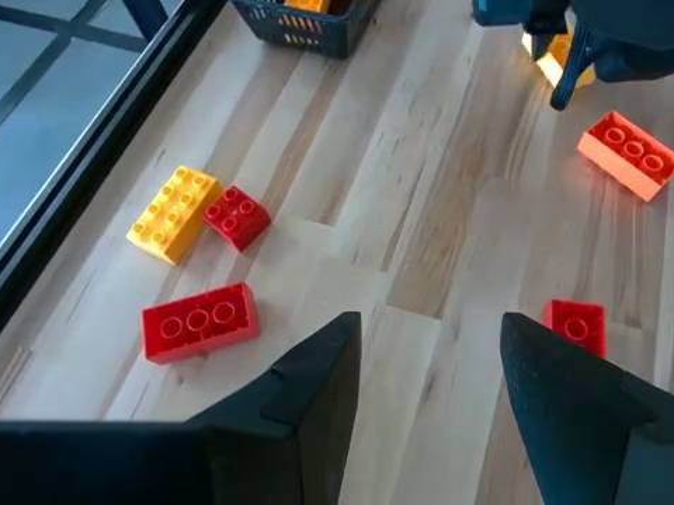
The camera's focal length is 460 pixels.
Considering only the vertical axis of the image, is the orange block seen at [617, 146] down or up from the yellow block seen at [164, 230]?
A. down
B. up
B

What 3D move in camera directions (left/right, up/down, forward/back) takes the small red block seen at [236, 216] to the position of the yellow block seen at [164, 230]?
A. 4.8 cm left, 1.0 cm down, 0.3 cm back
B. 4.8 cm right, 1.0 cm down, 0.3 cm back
A

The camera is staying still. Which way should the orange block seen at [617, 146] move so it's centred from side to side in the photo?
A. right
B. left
B

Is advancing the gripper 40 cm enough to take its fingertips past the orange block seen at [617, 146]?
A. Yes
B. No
A

